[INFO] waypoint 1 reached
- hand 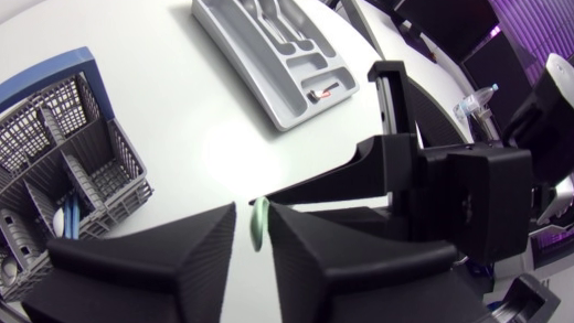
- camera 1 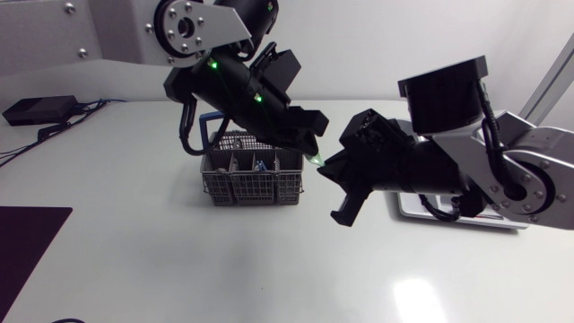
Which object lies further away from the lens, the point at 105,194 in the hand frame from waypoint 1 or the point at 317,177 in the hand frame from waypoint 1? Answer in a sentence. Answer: I'd go with the point at 105,194 in the hand frame from waypoint 1.
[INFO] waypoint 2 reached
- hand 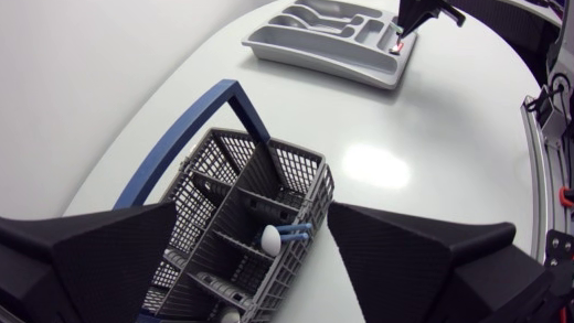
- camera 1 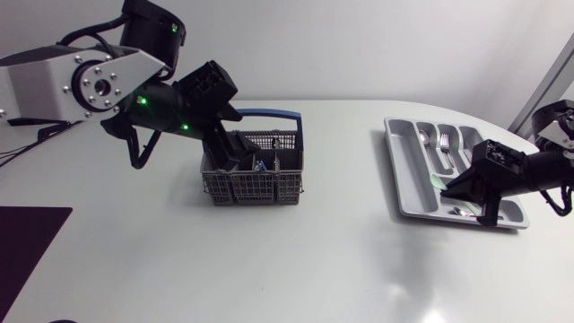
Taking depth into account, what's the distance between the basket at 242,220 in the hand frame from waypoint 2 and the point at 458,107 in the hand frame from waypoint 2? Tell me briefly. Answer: roughly 16.4 inches
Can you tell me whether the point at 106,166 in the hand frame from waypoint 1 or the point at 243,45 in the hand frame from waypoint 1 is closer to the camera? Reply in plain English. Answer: Going with the point at 106,166 in the hand frame from waypoint 1.
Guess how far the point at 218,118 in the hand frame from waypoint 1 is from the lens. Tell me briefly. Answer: Maybe 15.1 inches.
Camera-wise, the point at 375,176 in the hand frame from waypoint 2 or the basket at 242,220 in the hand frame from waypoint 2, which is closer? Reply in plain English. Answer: Should be the basket at 242,220 in the hand frame from waypoint 2.
